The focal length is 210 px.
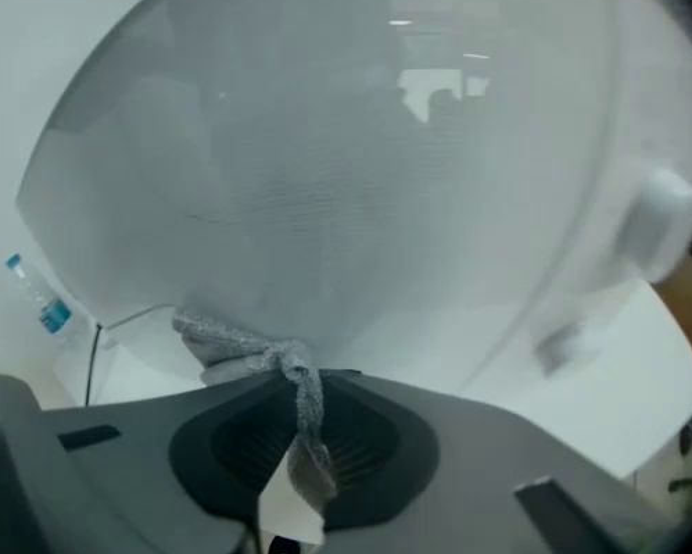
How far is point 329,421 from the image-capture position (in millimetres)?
92

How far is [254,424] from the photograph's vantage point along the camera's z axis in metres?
0.065

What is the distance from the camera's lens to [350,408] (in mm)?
81

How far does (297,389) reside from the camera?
0.096m

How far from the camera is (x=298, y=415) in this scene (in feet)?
0.316
